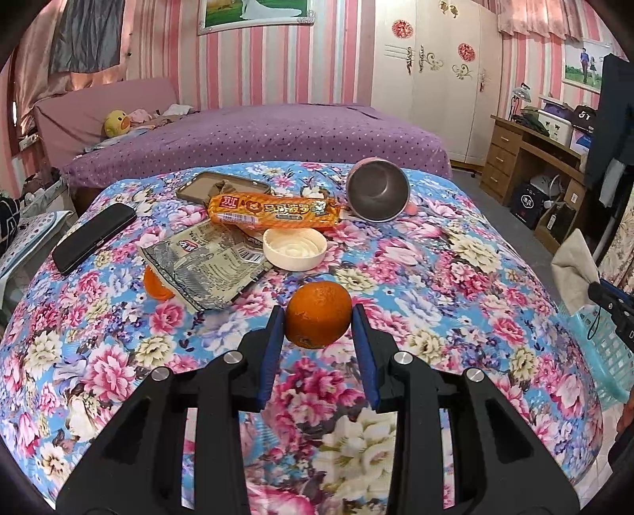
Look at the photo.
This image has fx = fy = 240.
At what distance from the camera does the floral table cover at (x=456, y=269) appear in centimetres?

22.5

is the phone case at (x=202, y=186) more distant from the lens than the orange sausage packet at (x=274, y=212)
Yes or no?

Yes

The grey snack wrapper at (x=206, y=266) — depth in centimetres?

19.6

Find the depth of the pink mug at (x=377, y=190). Measure in centimetres.

29.6

What's the range from the camera to the purple bed at (x=277, y=135) in centimetres?

87.1

camera to the white lid at (x=295, y=248) distance pls
Measure in centimetres.

22.8

Estimate the real-world distance between the orange sausage packet at (x=274, y=212) and the phone case at (x=202, y=186). Measure in centimetres.

17.1

What depth would a depth sensor at the camera report for the surface at (x=403, y=295) in centimetres?

20.1

